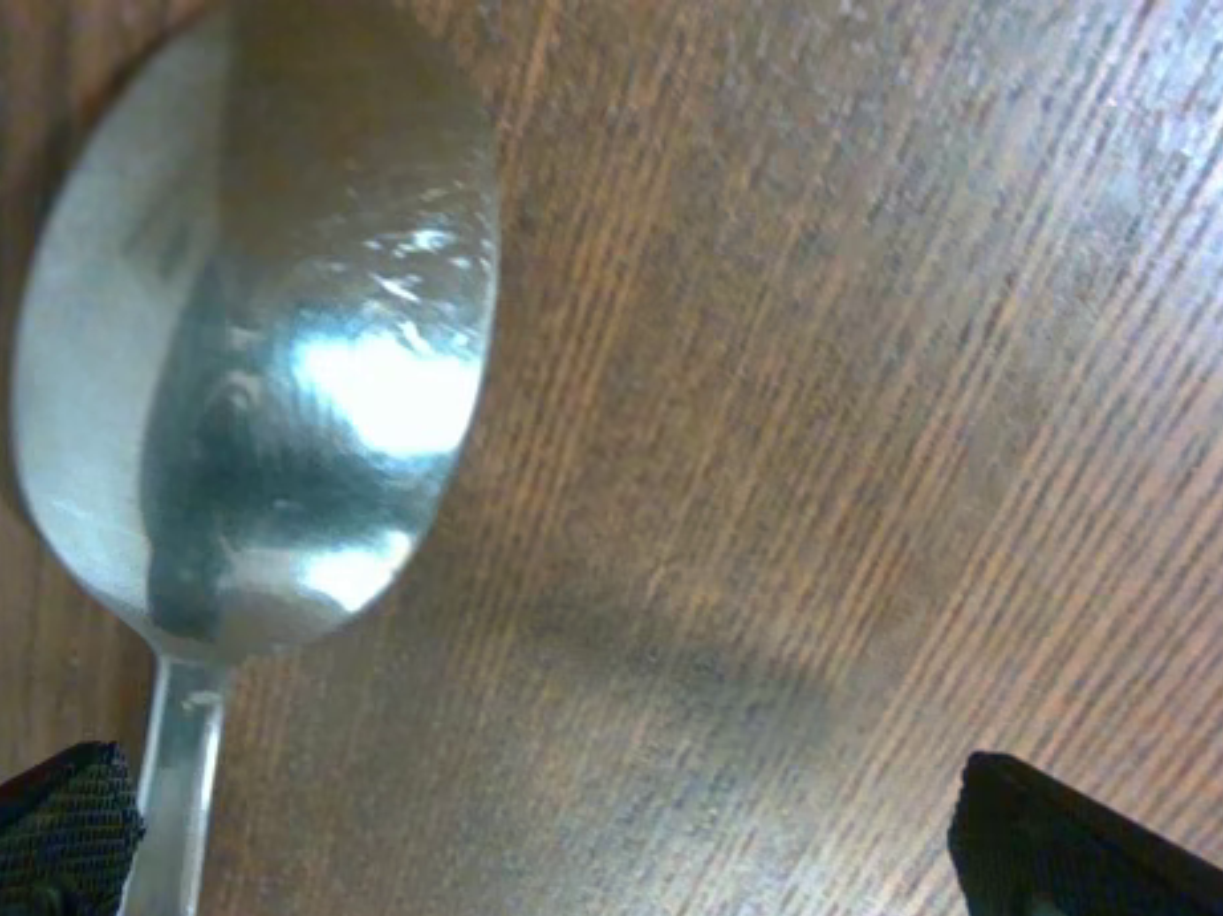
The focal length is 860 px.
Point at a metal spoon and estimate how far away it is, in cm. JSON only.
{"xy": [253, 373], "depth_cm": 7.9}
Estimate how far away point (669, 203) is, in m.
0.085
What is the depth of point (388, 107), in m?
0.077
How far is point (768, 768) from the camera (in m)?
0.113
